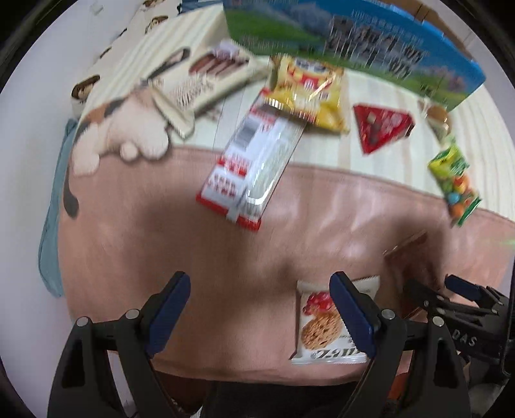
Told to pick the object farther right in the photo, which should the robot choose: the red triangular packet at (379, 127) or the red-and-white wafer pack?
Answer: the red triangular packet
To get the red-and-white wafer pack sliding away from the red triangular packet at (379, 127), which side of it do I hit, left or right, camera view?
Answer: right
